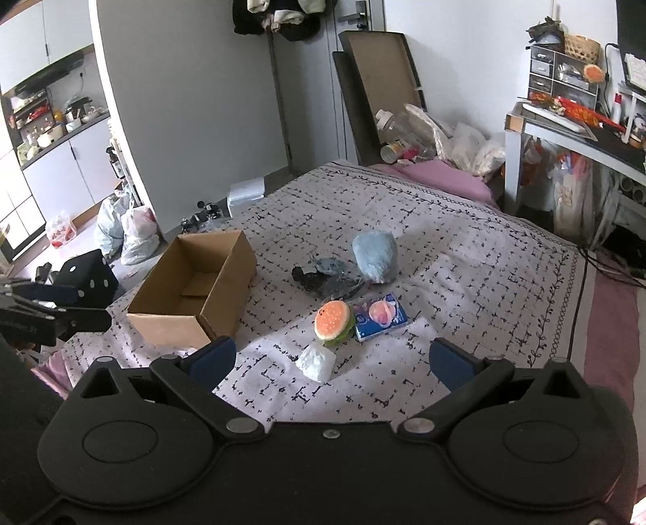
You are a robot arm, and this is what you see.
the round burger-shaped squishy span across = 58 mm
closest to lens, the fuzzy pale blue plush or the round burger-shaped squishy = the round burger-shaped squishy
the bed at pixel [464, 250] to the blue tissue pack at pixel [380, 317] dist = 237 mm
